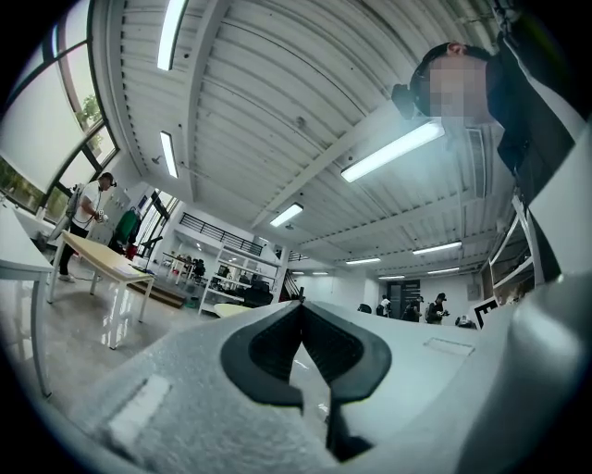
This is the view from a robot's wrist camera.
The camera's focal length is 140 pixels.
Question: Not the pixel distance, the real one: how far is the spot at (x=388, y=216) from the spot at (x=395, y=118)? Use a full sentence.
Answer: Measured point to point, the spot at (x=388, y=216) and the spot at (x=395, y=118) are 80 inches apart.

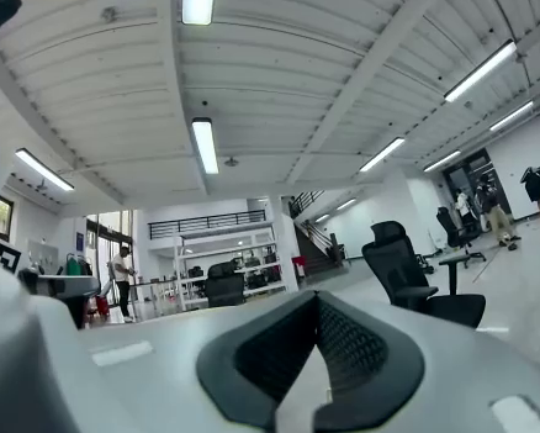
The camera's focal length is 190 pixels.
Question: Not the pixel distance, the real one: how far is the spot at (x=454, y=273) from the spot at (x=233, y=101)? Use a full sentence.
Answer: Measured point to point, the spot at (x=454, y=273) and the spot at (x=233, y=101) are 109 inches apart.

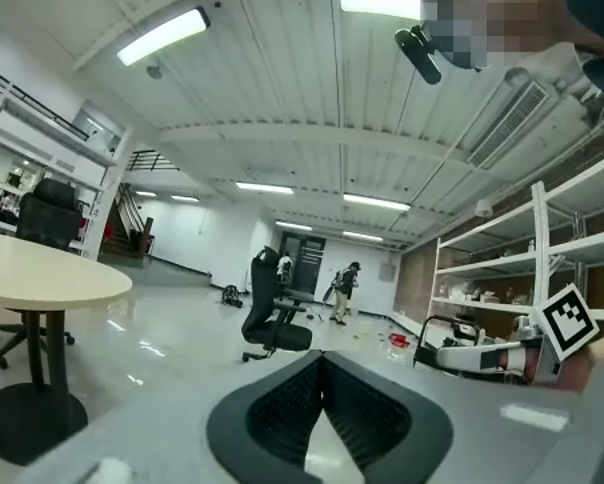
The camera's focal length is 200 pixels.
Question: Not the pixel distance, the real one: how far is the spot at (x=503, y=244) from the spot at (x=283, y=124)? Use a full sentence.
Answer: Measured point to point, the spot at (x=503, y=244) and the spot at (x=283, y=124) are 135 inches apart.

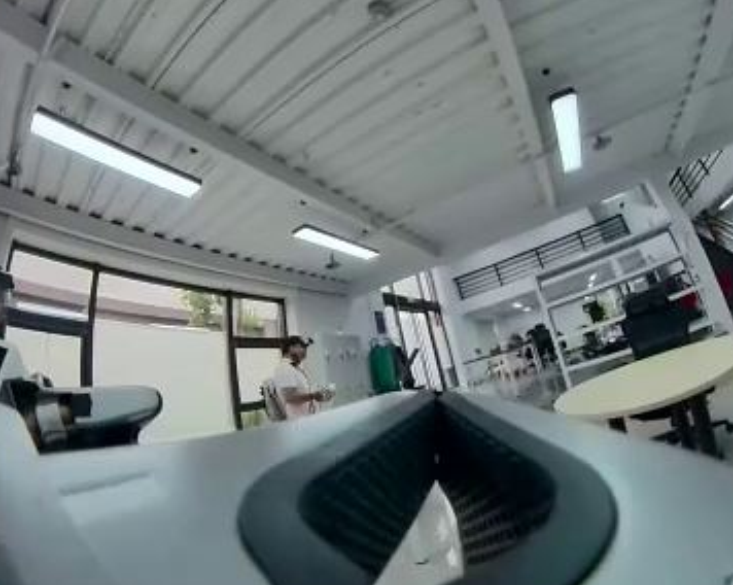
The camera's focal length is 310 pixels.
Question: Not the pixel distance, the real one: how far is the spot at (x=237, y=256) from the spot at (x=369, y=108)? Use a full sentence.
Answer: Measured point to point, the spot at (x=237, y=256) and the spot at (x=369, y=108) are 110 inches apart.

